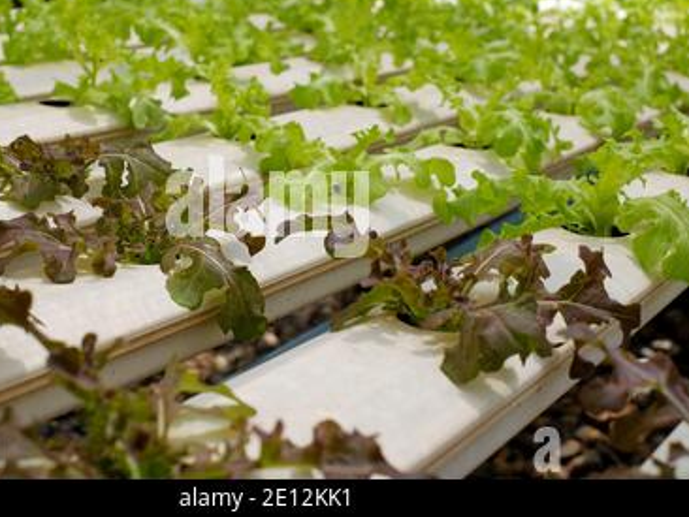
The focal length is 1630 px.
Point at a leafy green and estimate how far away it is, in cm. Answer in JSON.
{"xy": [490, 305], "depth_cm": 96.5}
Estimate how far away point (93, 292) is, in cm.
98.1
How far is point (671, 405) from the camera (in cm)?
86.0
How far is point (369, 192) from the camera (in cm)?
117.8
